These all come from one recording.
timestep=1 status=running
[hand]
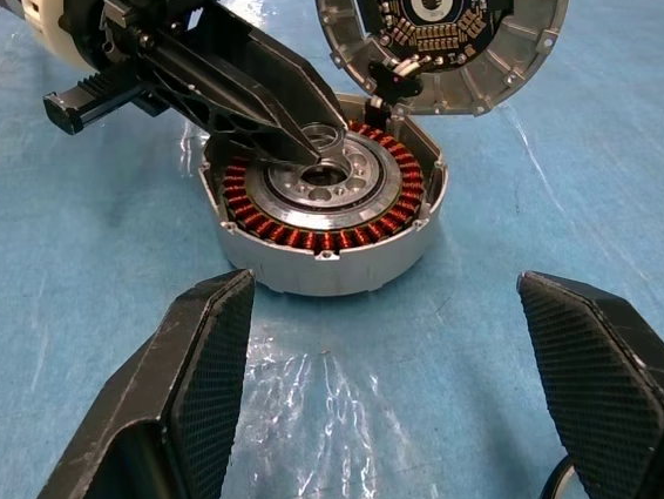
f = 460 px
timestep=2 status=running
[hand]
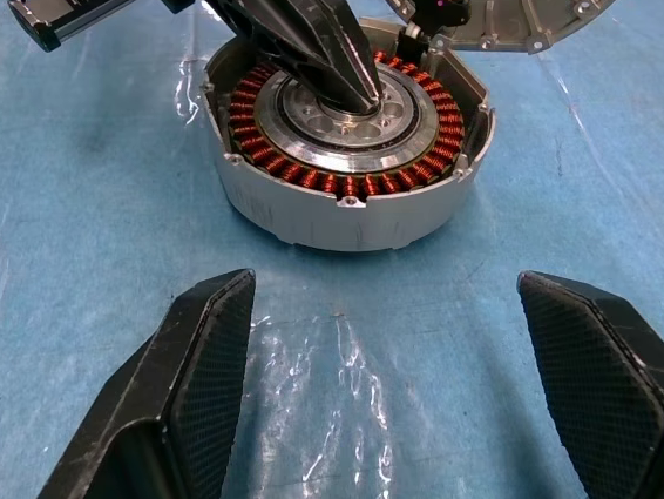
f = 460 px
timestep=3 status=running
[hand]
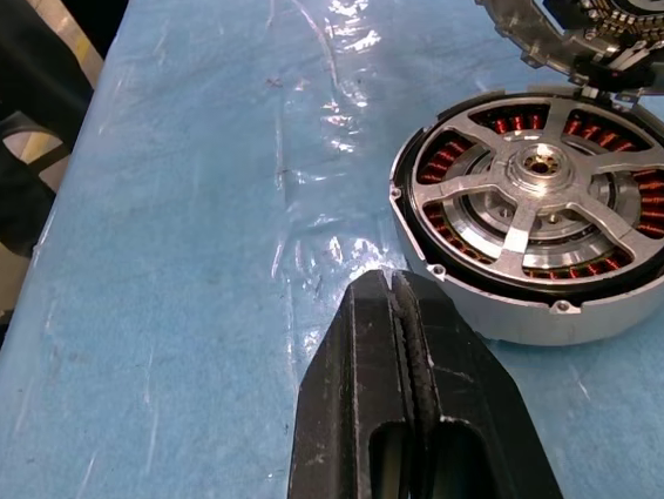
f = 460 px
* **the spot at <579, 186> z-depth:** 14cm
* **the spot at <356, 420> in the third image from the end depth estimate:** 14cm
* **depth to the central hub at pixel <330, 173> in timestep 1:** 18cm
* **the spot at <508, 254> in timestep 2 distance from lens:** 15cm
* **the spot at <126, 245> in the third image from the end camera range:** 18cm
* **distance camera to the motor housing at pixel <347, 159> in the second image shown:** 14cm
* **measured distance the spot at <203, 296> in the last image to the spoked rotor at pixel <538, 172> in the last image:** 13cm
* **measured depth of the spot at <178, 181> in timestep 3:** 22cm
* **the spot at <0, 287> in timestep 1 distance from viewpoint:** 17cm
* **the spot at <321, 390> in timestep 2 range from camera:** 12cm
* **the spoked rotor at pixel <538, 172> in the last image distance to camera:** 14cm
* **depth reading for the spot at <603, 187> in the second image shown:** 18cm
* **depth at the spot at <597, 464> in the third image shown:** 12cm
